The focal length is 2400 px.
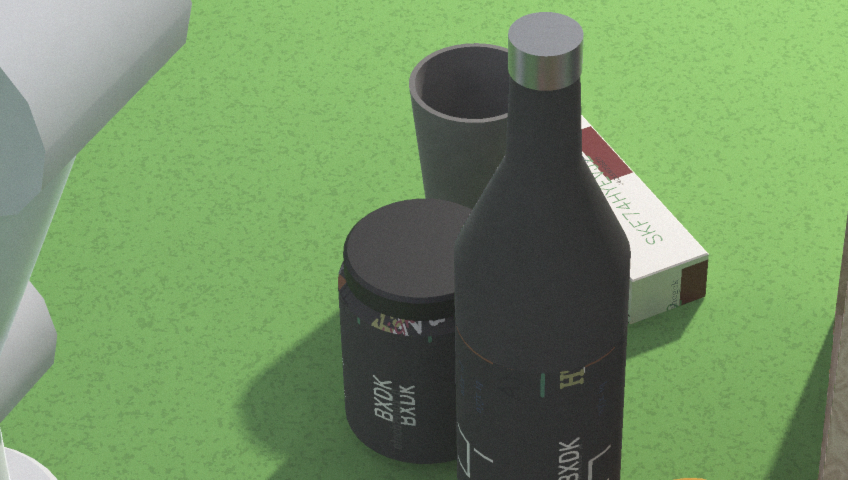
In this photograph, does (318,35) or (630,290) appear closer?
(630,290)

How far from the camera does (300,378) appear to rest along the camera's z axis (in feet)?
4.074

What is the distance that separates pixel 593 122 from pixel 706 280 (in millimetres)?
162

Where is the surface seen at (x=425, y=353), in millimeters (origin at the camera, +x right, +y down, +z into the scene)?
(1, 54, 1136)

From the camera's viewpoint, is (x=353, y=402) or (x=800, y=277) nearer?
(x=353, y=402)

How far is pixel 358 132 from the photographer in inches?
54.95

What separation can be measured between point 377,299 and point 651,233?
20.8cm

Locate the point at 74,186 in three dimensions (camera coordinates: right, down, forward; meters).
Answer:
(-0.198, -0.030, 1.364)

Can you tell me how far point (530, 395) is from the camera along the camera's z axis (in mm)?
1036

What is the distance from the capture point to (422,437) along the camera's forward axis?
1.174 m

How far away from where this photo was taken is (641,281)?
4.101ft

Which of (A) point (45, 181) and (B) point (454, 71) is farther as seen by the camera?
(B) point (454, 71)

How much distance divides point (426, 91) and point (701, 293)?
7.15 inches

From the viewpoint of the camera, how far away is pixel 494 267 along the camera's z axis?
100.5cm

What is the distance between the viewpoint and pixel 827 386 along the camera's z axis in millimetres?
1230

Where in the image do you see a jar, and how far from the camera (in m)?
(401, 329), 1.131 m

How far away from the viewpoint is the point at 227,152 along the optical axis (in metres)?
1.384

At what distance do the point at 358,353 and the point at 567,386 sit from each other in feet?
0.509
